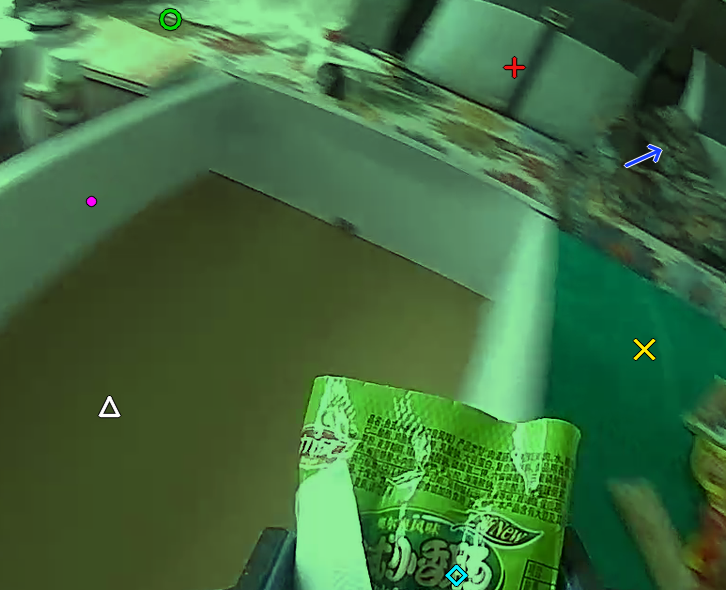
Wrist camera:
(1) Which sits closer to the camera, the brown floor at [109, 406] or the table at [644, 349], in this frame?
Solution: the brown floor
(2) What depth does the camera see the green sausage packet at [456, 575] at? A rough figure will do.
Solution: 3 inches
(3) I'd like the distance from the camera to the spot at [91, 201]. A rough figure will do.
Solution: 14 inches
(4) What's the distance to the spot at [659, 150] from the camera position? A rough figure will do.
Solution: 49 inches
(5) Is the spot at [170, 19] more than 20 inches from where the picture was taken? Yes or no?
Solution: yes
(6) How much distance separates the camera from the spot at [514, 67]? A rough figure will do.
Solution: 50 inches
